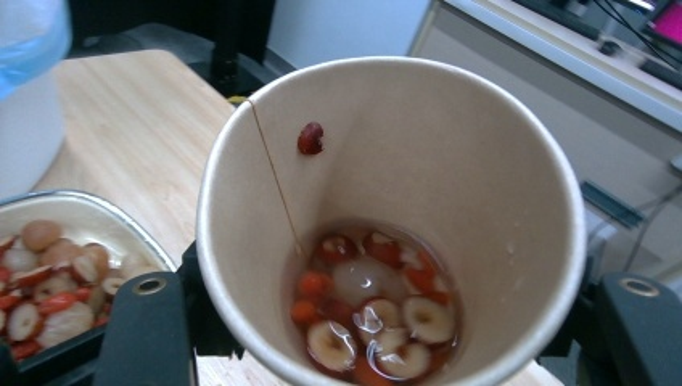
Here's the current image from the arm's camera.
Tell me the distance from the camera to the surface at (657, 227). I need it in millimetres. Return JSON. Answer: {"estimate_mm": 1111}
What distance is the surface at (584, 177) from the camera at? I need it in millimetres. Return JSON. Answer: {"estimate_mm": 1184}
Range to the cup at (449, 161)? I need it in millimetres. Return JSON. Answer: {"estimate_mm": 112}
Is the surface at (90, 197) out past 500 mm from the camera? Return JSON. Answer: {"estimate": false}
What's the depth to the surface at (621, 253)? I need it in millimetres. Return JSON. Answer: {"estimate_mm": 1213}
